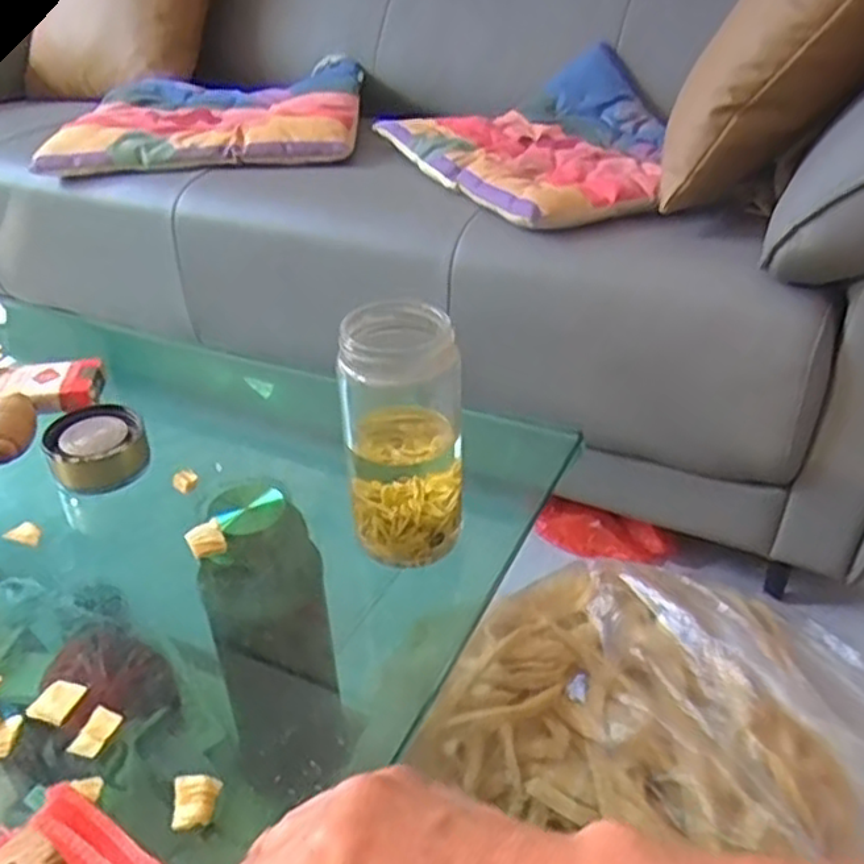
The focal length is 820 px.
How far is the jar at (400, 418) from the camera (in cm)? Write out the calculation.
Edges: (396, 301), (401, 566)
Actual size ≈ 15.8 cm
Size in the image = √((401 - 396)² + (566 - 301)²) = 265 px
Distance from the camera = focal length · actual size / size in the image = 820 · 15.8 / 265 = 48.9 cm
